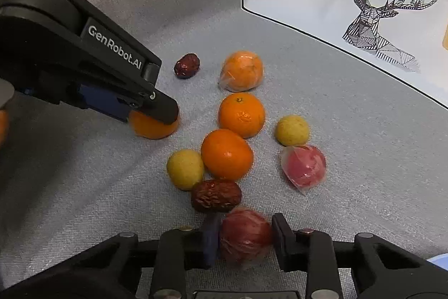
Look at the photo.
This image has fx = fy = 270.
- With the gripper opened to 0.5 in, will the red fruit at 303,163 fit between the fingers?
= no
